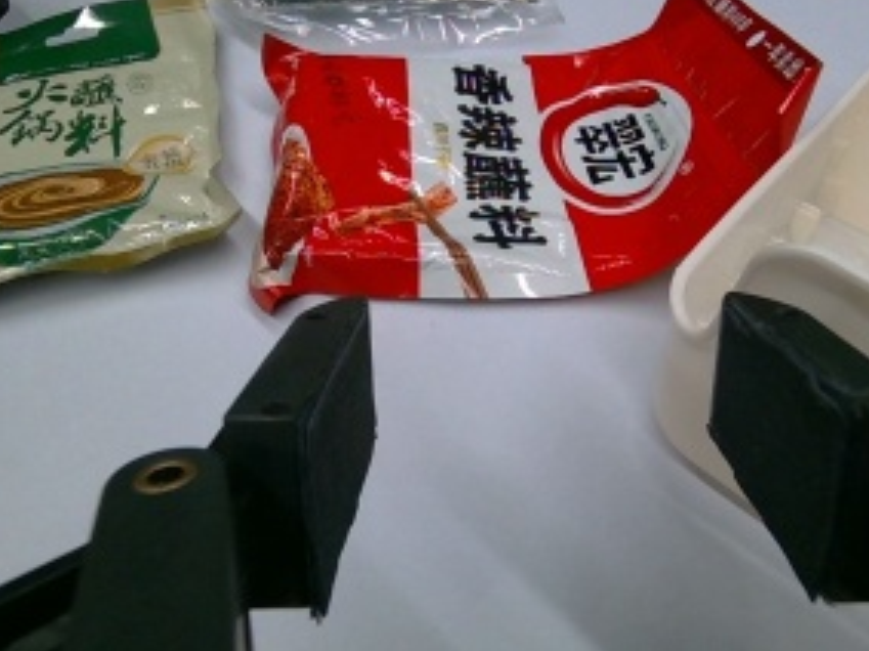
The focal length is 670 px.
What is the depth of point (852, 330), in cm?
11.6
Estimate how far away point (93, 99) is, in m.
0.283
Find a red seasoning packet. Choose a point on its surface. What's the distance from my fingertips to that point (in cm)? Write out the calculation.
Where the fingertips would meet: pixel (540, 333), depth ≈ 11.2 cm
Red seasoning packet: pixel (505, 179), depth ≈ 26.5 cm
Forward = object depth − fingertip depth = 26.5 − 11.2 = 15.3 cm
Right of the fingertips ≈ -0.2 cm
Down from the fingertips ≈ -5.2 cm
Straight-line distance = √(forward² + right² + down²) = √(15.3² + (-0.2)² + (-5.2)²) = 16.2 cm
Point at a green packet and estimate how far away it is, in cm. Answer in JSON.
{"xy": [50, 167], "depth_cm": 25.5}
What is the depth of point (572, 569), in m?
0.172
